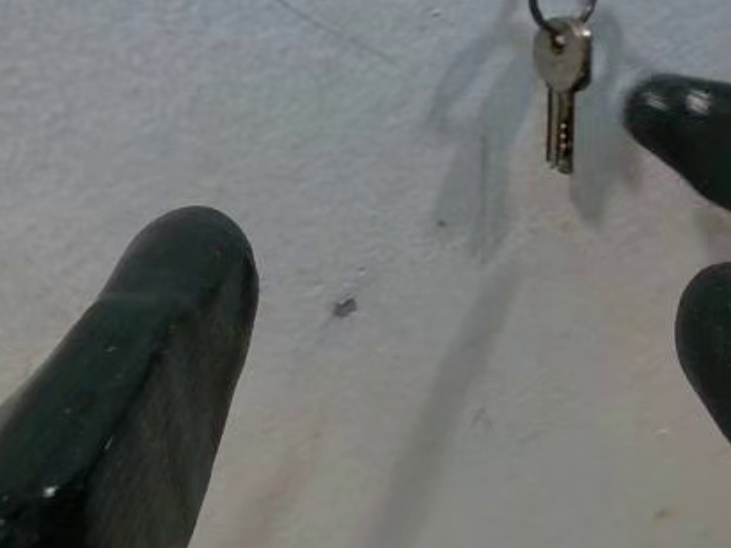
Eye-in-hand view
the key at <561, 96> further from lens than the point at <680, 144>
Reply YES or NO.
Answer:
YES
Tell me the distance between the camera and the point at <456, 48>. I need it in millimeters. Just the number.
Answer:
219
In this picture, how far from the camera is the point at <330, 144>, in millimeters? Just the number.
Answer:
224
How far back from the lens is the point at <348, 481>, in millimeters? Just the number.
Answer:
295
